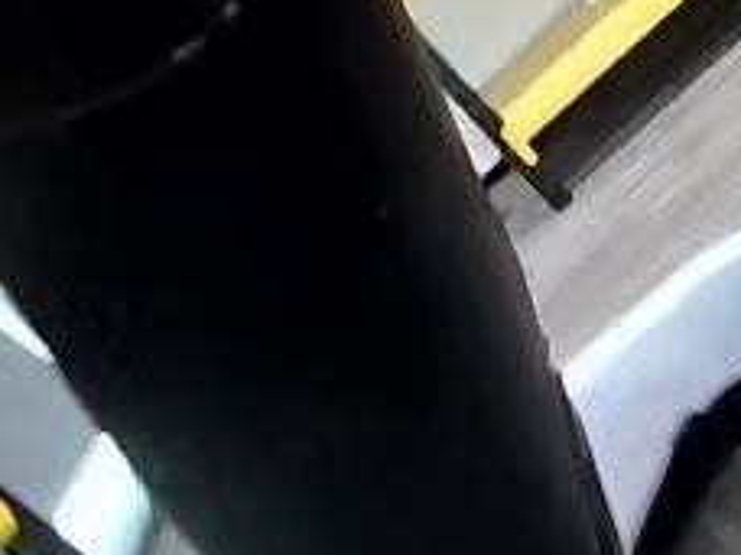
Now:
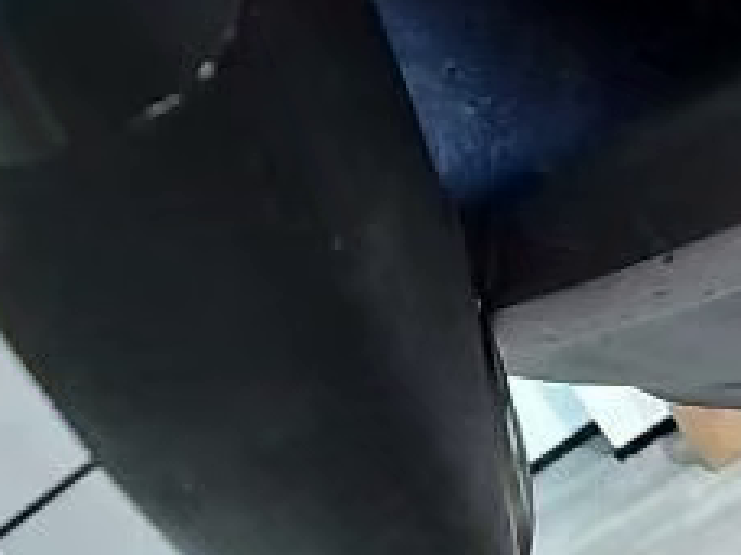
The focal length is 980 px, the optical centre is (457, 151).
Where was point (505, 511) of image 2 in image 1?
on the gripper
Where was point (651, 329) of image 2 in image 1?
moved
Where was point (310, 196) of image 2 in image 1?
on the gripper
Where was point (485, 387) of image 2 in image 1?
on the gripper
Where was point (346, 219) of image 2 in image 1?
on the gripper
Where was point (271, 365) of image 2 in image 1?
on the gripper
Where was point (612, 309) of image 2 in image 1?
moved
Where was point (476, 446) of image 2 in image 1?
on the gripper
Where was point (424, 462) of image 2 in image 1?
on the gripper
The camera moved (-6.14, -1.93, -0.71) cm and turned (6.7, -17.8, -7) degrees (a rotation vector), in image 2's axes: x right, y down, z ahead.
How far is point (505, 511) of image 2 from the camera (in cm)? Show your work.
Match in image 1: it moves with the camera, so can't triangulate
Depth by eye ≈ 8.4 cm
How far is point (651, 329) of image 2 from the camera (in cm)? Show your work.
Match in image 1: it moved, so can't triangulate
Depth by eye ≈ 8.7 cm
